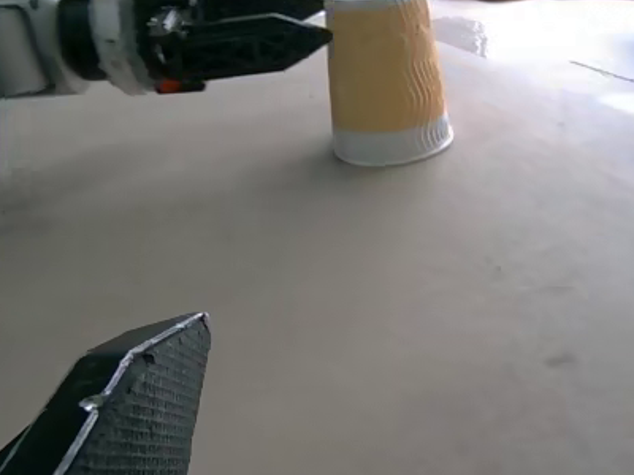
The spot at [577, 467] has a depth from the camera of 160 mm.
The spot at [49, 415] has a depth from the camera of 70 mm.
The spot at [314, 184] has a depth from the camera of 335 mm.
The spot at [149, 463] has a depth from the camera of 78 mm.
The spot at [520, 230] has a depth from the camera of 264 mm.
